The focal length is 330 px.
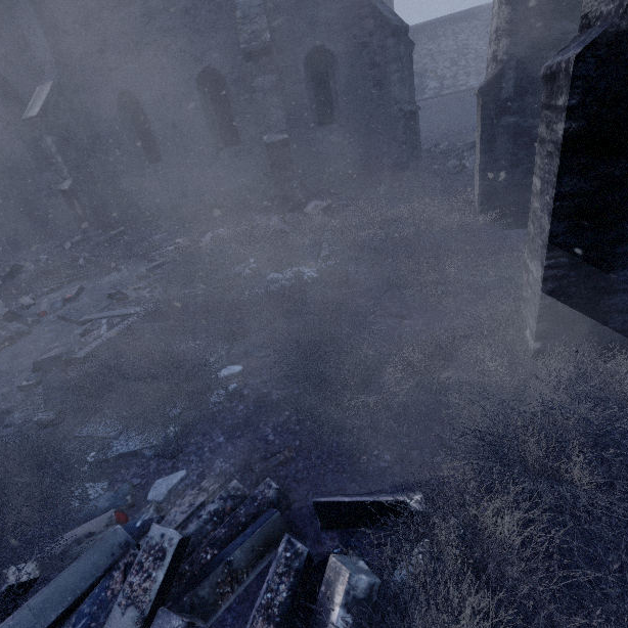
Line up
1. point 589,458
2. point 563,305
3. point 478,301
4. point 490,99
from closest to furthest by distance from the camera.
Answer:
point 589,458 < point 563,305 < point 478,301 < point 490,99

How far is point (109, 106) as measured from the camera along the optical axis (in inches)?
395

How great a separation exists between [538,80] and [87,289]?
9.35m

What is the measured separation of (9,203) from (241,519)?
1541 cm

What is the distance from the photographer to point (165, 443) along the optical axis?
9.48 ft

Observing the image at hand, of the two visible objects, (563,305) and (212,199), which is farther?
(212,199)

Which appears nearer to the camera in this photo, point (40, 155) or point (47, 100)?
point (47, 100)

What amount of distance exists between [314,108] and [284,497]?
10.0 m

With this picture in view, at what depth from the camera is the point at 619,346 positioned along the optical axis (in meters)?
2.30

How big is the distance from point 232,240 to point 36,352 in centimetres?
420

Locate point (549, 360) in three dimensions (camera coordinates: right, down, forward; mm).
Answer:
(1812, 359, 2502)

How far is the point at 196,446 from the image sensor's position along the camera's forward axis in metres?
2.89

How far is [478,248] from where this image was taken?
15.9 ft

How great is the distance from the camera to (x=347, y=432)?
2.72 m

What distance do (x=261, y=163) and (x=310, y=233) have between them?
3.91 meters

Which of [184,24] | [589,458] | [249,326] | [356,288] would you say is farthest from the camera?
[184,24]

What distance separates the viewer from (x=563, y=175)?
1.90 meters

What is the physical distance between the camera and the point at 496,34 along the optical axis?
476cm

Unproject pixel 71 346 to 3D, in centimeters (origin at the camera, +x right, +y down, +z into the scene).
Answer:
(-369, 49, 497)

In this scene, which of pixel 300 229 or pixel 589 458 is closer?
pixel 589 458

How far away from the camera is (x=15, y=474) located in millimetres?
2539

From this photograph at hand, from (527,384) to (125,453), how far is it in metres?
3.32

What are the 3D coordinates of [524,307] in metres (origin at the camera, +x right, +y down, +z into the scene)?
(1.78, -0.05, 2.77)
